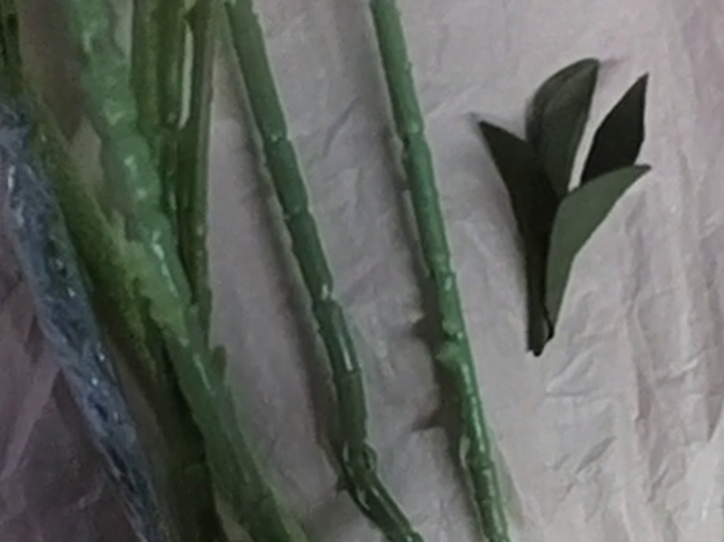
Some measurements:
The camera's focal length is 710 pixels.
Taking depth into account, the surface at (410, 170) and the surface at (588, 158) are 36 mm apart.
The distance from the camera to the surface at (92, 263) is 98 mm.
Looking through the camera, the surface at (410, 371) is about 124 mm away.
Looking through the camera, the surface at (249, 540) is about 110 mm away.
